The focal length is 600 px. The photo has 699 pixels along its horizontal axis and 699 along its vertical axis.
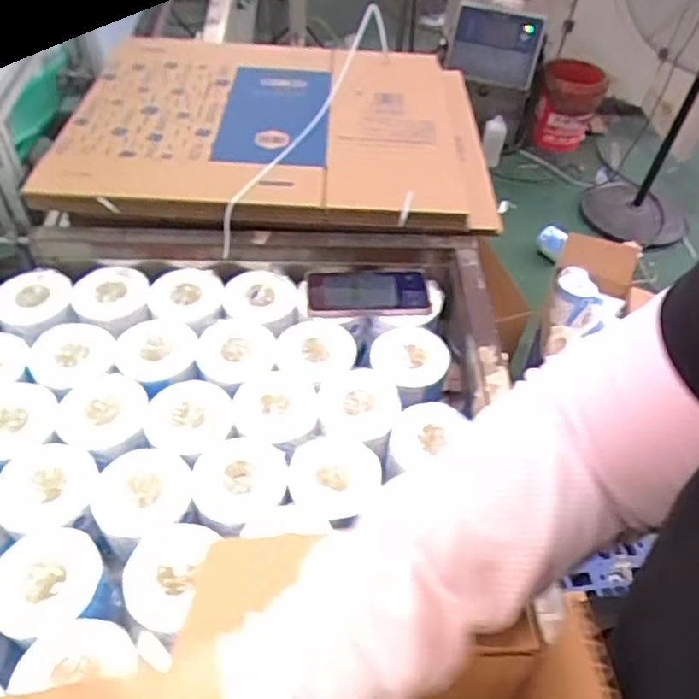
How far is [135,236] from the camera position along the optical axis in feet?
2.655

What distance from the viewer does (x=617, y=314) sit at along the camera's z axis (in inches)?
68.98

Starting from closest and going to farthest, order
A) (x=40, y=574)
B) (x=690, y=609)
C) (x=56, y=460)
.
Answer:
1. (x=690, y=609)
2. (x=40, y=574)
3. (x=56, y=460)

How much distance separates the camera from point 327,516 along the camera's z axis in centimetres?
61.5

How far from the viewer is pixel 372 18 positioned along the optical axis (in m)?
1.022

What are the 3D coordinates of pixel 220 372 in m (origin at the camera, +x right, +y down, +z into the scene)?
(-0.156, 0.027, 0.732)

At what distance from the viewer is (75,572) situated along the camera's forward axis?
0.570 metres

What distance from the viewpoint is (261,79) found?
3.355ft

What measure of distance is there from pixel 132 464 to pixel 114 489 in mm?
31

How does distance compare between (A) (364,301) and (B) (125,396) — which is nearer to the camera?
(B) (125,396)

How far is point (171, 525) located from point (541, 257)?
2383 millimetres

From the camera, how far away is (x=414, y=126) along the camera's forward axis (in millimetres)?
954

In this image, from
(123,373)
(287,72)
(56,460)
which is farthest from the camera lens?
(287,72)

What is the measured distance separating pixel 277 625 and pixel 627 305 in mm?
1848

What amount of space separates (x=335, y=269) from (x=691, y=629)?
27.50 inches

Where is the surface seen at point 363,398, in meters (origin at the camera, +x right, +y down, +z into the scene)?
(0.017, 0.058, 0.716)

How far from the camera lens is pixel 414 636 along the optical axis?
0.877 ft

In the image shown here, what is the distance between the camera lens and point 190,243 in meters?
0.814

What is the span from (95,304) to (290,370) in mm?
277

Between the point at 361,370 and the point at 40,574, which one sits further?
the point at 361,370

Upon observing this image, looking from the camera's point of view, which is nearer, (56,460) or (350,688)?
(350,688)

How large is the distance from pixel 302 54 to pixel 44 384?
0.723 metres

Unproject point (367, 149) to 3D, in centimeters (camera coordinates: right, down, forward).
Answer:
(2.8, -32.2, 97.5)
